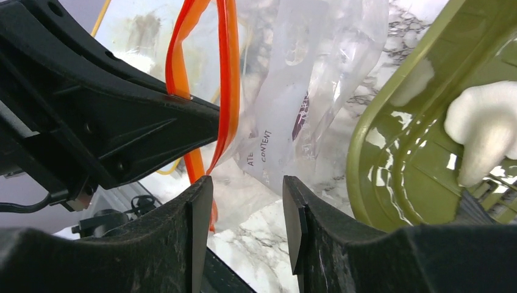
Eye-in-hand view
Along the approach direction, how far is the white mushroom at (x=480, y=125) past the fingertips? 3.0 inches
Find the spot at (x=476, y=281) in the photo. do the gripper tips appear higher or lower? higher
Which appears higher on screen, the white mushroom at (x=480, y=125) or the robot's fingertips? the white mushroom at (x=480, y=125)
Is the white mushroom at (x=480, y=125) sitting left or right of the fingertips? right
